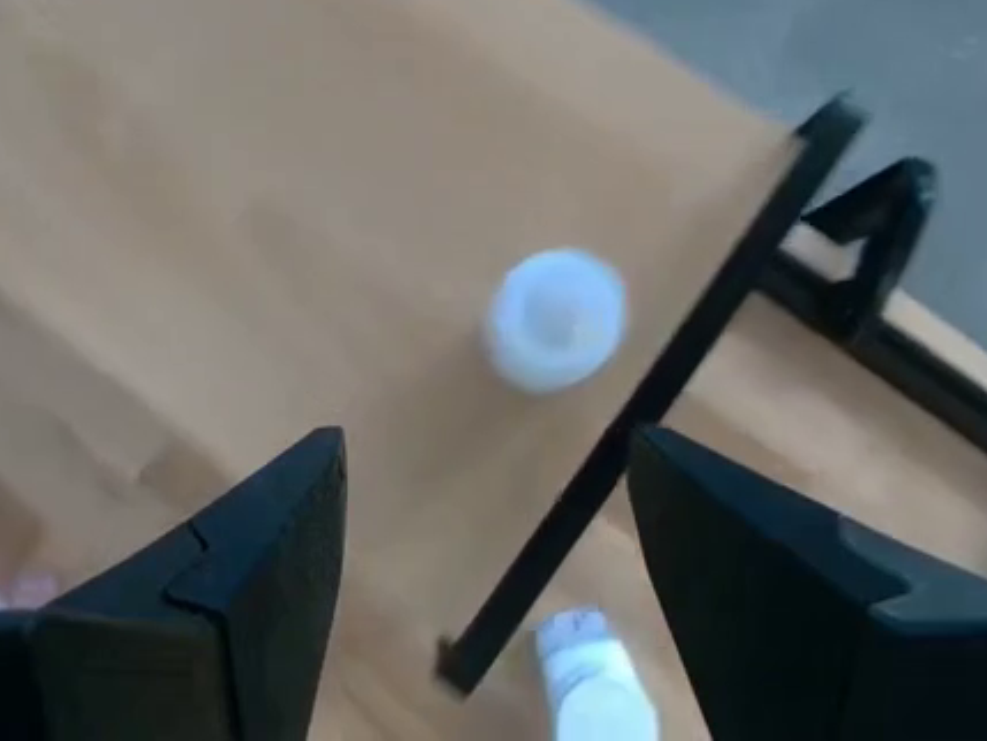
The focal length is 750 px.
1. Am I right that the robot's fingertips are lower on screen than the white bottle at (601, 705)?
no
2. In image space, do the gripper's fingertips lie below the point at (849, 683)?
no
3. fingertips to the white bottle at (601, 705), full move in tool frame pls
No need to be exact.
right by 0.06 m, then down by 0.18 m, then forward by 0.12 m
